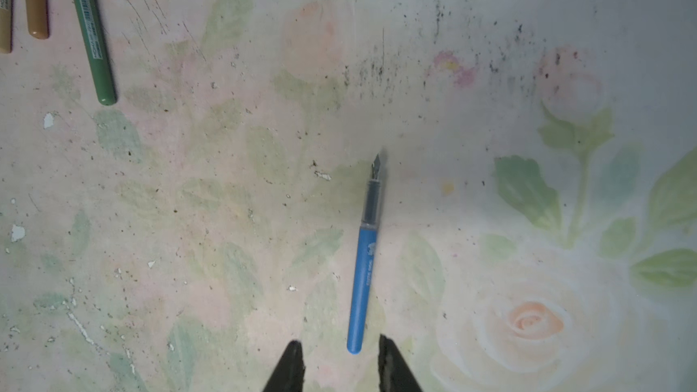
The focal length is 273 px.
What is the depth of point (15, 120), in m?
0.22
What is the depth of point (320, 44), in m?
0.18
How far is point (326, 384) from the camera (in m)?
0.20
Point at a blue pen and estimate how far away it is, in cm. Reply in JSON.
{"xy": [365, 263], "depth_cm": 18.0}
